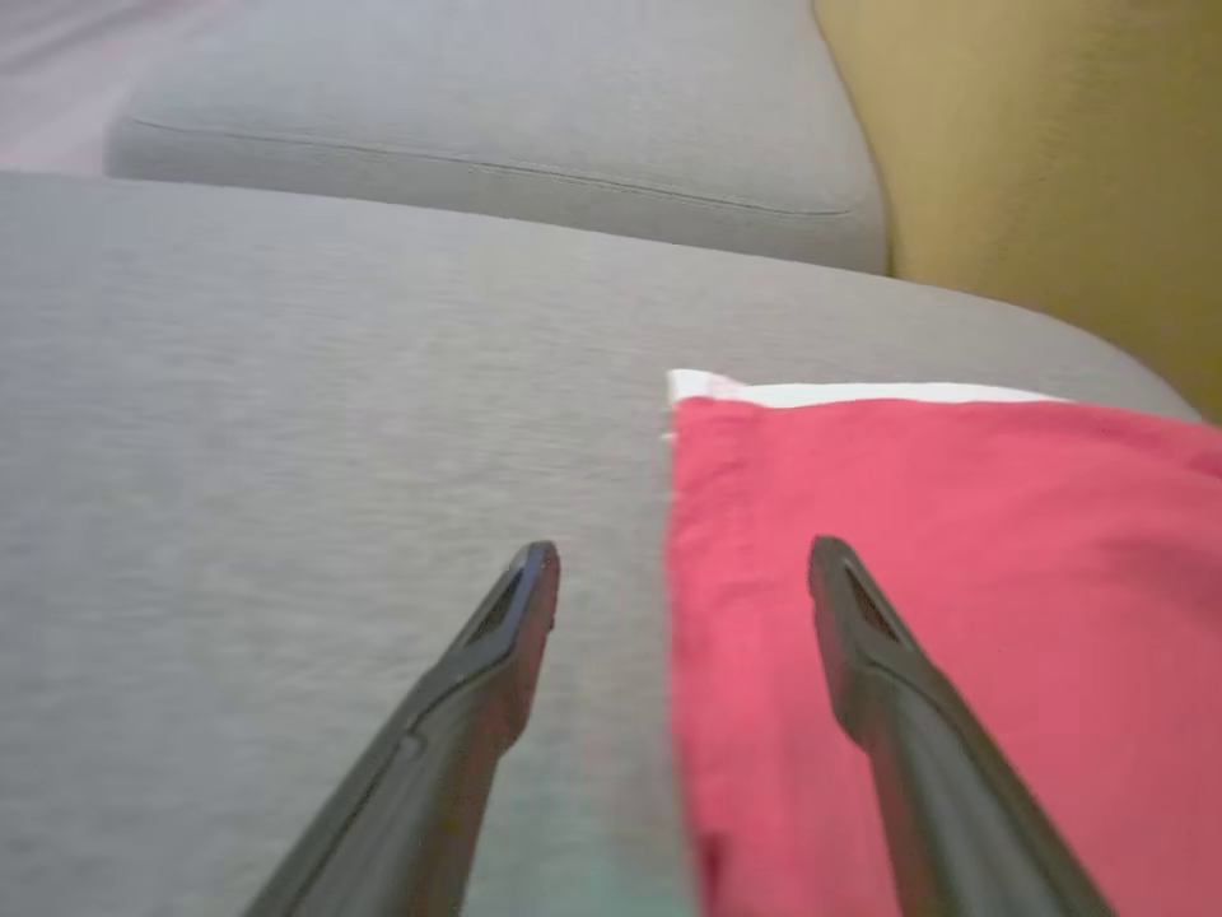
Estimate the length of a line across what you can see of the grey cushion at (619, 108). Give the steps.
Real span ≈ 51.3 cm
Opposite edges: (188, 53), (862, 139)
Span in the image = √((862 − 188)² + (139 − 53)²) = 679 px
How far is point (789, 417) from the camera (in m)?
0.19
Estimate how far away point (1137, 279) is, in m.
0.37
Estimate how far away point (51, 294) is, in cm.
19.6
